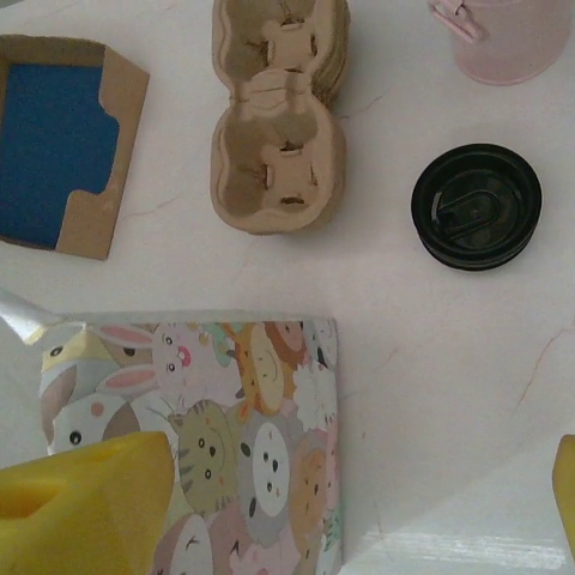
**Question:** Would 'it's to the left of the brown cardboard carrier at pixel (280, 50)' be a correct hint for locating the pink cup at pixel (507, 41) in this photo? Return JSON.
**Answer:** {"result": "no"}

**Question:** To centre the pink cup at pixel (507, 41), which direction would be counterproductive to pan, left or right? Return JSON.
**Answer:** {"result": "left"}

